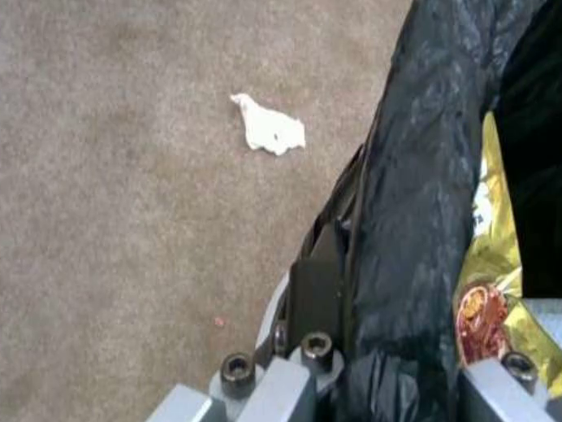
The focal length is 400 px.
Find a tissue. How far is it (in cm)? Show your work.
Position in the image: (269, 126)
Opposite edges: (254, 150), (273, 109)
Size in the image = sqrt((273 - 254)^2 + (150 - 109)^2) = 45 px
Actual size: about 6.7 cm
Depth = focal length * actual size / size in the image = 400 * 6.7 / 45 = 59.6 cm
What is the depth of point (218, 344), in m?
0.496
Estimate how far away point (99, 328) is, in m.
0.459
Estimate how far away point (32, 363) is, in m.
0.424
